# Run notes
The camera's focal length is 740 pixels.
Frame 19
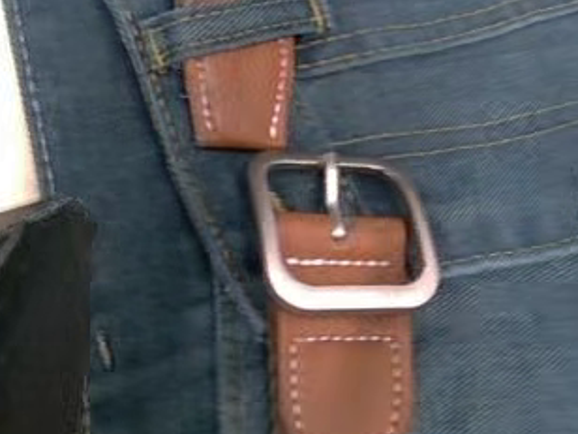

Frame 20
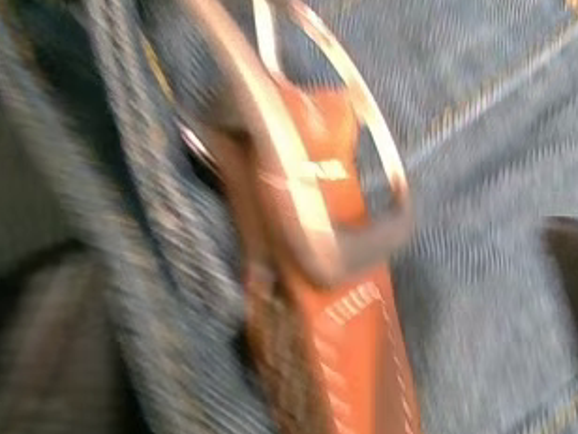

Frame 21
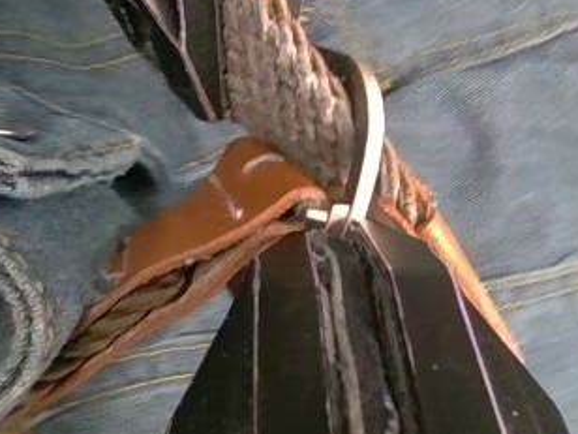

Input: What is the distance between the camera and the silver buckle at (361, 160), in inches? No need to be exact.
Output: 4
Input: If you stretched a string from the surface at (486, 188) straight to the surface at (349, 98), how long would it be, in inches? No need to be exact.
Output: 6
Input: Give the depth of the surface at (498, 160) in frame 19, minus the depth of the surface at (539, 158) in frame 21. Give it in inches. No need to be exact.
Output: -3
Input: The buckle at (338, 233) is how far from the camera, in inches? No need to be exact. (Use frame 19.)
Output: 6
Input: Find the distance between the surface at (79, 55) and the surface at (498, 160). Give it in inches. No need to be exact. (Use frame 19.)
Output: 4
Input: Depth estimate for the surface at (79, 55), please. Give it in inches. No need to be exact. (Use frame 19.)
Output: 7
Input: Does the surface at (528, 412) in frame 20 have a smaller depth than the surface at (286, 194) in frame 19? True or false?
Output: true
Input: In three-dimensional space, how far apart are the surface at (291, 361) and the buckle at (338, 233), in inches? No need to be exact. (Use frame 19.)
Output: 1
